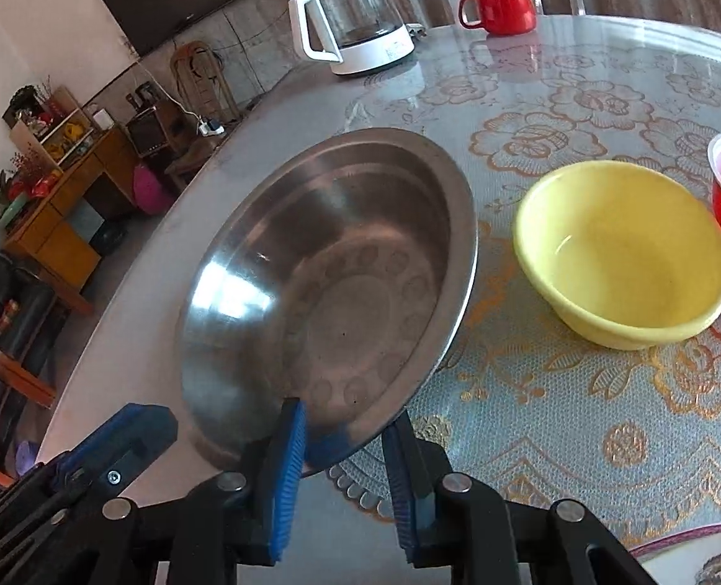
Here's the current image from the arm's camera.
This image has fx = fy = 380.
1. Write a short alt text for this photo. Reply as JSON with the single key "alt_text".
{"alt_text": "A robot gripper at the rim of a tilted metal bowl on a table with a floral cover, with a yellow bowl beside it."}
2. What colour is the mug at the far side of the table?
Red
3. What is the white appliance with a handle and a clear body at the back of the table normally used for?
Boiling water
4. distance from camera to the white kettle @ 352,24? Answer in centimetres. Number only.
44.8
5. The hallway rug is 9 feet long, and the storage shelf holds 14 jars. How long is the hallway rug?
9 feet
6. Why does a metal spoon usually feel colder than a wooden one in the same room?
Metal conducts heat away from your hand faster than wood does.
